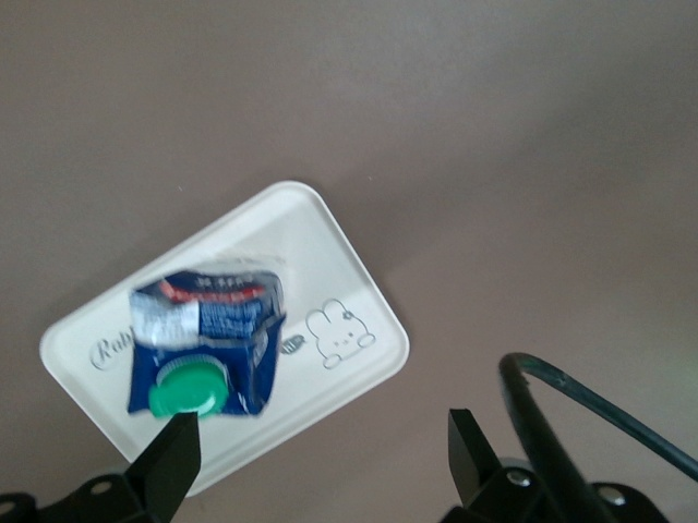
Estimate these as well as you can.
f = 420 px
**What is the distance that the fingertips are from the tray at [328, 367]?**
10.4 in

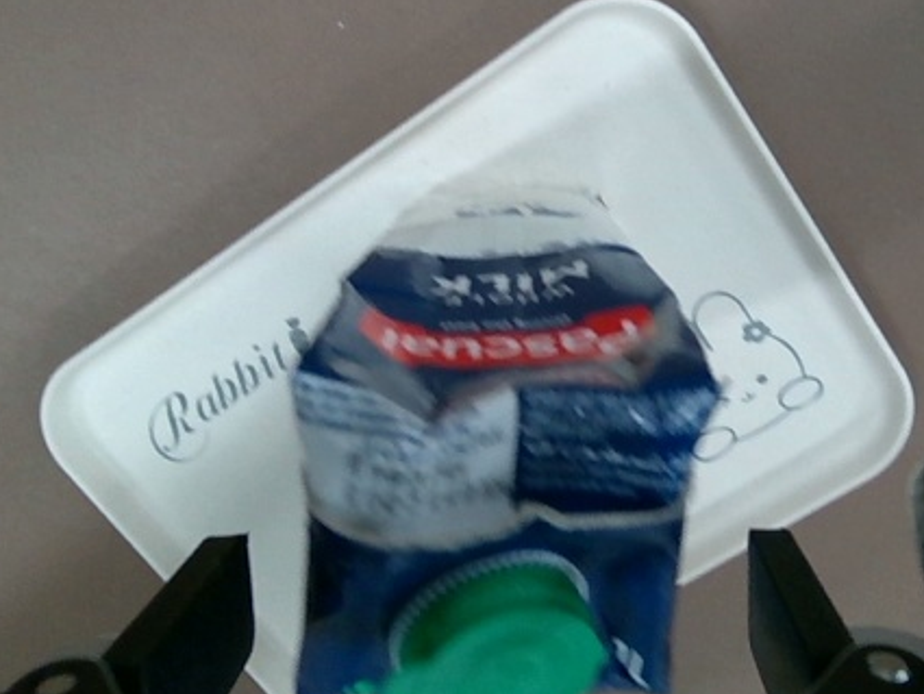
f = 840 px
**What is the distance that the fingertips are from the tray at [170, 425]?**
9.3 in

